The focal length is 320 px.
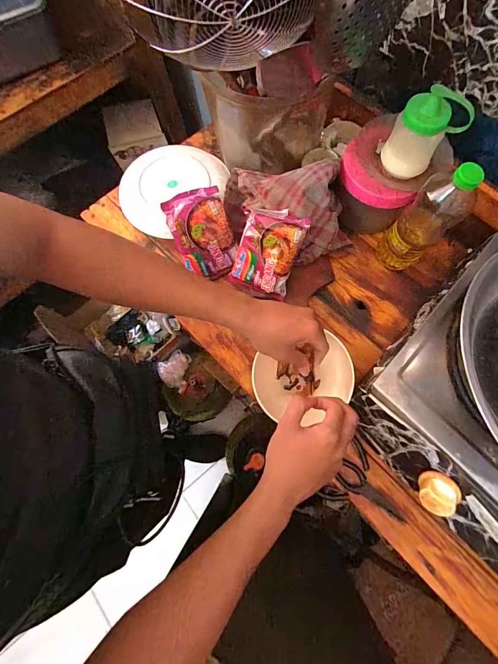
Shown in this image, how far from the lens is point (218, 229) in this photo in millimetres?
533

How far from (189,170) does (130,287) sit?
11.90 inches

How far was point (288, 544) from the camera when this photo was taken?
1.12 metres

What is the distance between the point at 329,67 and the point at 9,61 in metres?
0.83

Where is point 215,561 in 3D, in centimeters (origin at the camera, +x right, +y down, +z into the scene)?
(-2.8, 21.3, 35.5)

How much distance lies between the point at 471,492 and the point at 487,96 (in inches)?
22.21

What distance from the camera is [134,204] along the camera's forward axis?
557 millimetres

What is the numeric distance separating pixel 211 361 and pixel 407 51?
3.166 feet

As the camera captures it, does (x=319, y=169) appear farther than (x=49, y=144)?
No

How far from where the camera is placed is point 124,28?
0.69 m

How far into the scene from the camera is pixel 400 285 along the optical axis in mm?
572

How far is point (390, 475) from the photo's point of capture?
1.664 feet

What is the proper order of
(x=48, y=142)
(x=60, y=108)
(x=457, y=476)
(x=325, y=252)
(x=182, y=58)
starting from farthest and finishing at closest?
(x=48, y=142) > (x=60, y=108) > (x=325, y=252) > (x=457, y=476) > (x=182, y=58)

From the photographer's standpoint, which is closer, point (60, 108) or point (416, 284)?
point (416, 284)

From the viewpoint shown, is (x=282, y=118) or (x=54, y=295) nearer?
(x=282, y=118)

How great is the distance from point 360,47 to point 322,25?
0.06 metres

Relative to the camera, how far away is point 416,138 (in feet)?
1.25

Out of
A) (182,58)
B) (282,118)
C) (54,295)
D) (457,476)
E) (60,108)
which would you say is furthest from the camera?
(54,295)

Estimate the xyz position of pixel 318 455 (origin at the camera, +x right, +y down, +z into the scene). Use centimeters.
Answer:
(8.1, 12.9, 37.4)

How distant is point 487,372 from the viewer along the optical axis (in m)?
0.40

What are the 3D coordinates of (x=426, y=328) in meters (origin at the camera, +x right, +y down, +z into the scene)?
(0.255, -0.011, 0.437)

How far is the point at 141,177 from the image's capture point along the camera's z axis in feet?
1.81

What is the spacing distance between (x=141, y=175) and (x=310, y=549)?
44.94 inches
